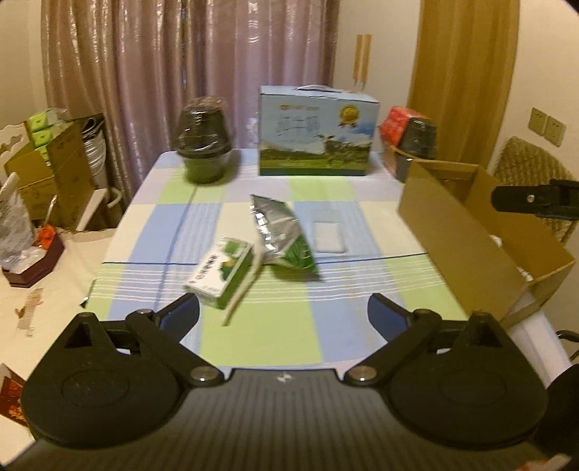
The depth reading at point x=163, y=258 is 41.5 centimetres.
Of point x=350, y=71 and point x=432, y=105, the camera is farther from point x=350, y=71.
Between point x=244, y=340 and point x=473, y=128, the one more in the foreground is point x=244, y=340.
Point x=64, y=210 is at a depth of 84.0 centimetres.
